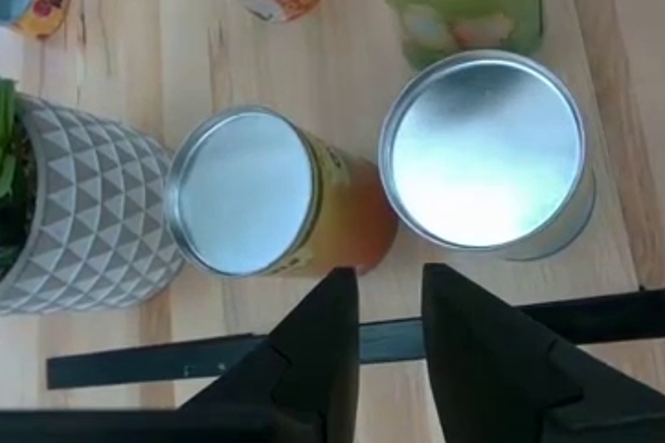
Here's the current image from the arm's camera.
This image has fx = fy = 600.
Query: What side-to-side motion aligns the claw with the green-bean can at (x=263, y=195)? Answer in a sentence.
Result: Seen from the wrist camera, the green-bean can at (x=263, y=195) is offset from the fingertips by 37 mm to the left.
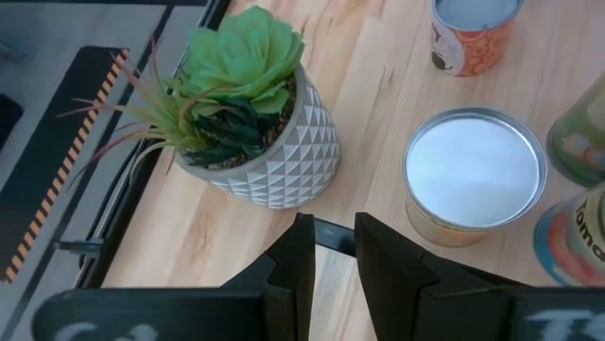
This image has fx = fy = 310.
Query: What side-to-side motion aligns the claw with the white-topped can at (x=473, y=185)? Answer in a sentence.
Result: Seen from the wrist camera, the white-topped can at (x=473, y=185) is offset from the fingertips by 78 mm to the right.
